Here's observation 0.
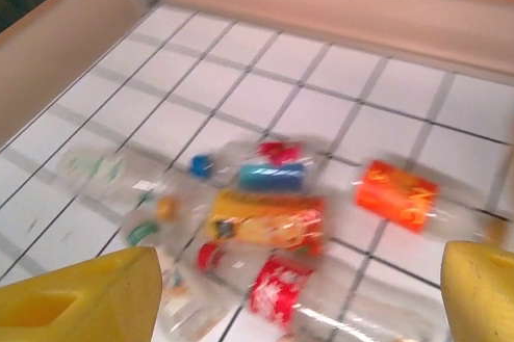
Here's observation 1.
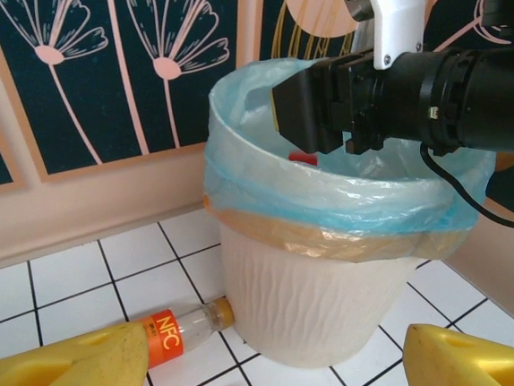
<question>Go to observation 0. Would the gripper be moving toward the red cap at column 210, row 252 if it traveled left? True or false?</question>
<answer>True</answer>
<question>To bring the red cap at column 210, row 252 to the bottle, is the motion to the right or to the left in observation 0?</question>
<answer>Right</answer>
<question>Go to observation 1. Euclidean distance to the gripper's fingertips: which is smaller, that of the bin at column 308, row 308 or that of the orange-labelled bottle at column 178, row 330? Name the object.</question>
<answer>The bin</answer>
